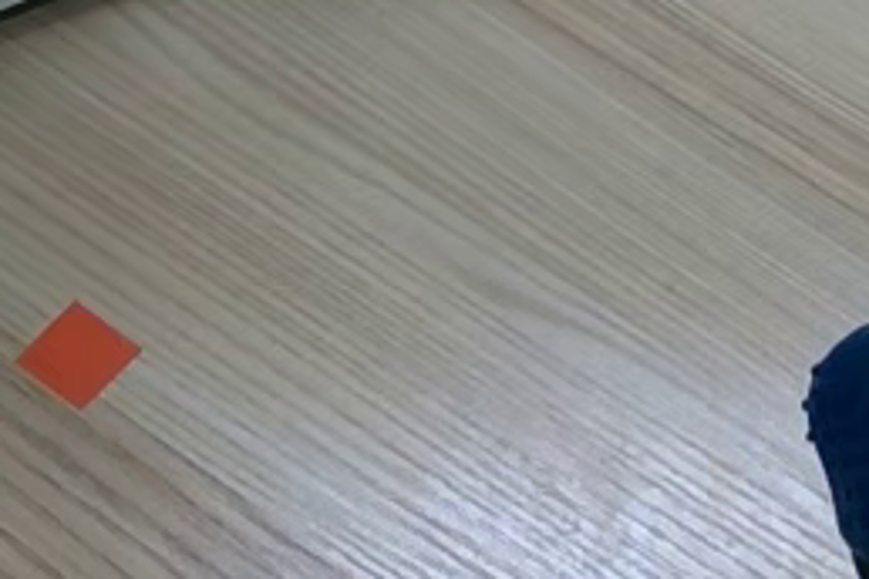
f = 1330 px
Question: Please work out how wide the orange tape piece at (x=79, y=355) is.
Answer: 1.9 centimeters

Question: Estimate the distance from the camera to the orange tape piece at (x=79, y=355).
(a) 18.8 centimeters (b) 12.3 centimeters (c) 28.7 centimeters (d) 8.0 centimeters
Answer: (c) 28.7 centimeters

